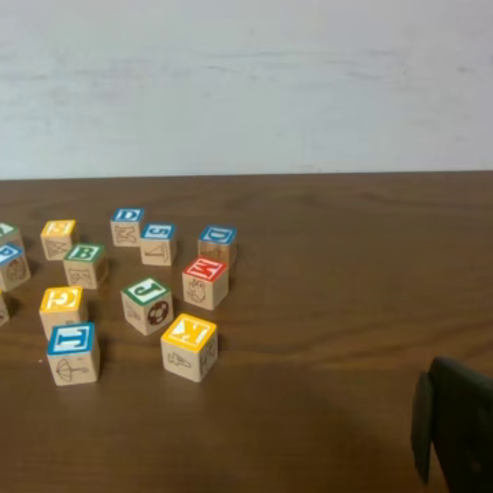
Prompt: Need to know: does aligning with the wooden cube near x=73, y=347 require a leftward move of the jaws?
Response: yes

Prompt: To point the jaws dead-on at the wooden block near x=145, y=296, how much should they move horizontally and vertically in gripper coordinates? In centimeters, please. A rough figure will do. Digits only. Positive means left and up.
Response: 3, -11

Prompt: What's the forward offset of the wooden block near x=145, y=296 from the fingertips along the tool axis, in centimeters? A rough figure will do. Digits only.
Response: 23

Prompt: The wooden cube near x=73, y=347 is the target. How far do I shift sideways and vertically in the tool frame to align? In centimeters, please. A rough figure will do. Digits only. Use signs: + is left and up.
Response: 8, -12

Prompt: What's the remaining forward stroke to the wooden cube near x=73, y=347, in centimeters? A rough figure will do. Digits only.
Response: 17

